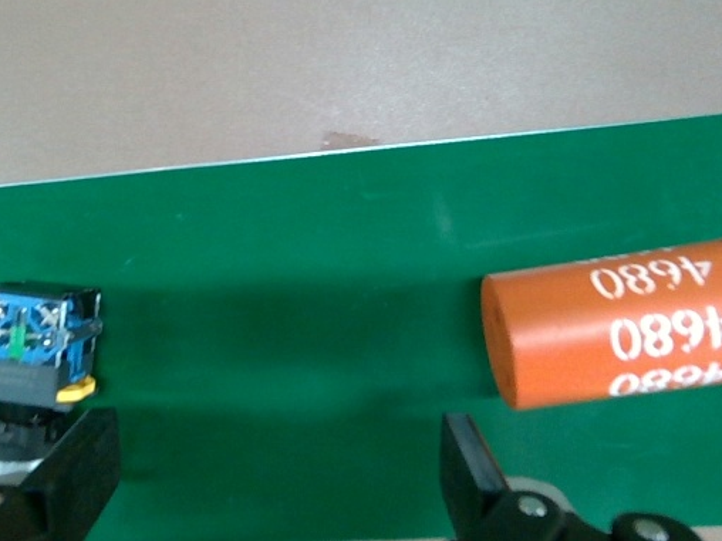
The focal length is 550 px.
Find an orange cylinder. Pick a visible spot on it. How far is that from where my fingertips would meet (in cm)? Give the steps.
Where the fingertips would meet: at (284, 426), depth ≈ 16.4 cm
Orange cylinder: at (675, 317), depth ≈ 15.7 cm
Forward = object depth − fingertip depth = 15.7 − 16.4 = -0.7 cm
Right of the fingertips ≈ 11.3 cm
Down from the fingertips ≈ -3.4 cm
Total distance = √(forward² + right² + down²) = √((-0.7)² + 11.3² + (-3.4)²) = 11.8 cm
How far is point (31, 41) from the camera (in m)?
0.28
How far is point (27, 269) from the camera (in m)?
0.21
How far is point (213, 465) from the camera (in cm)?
21.0
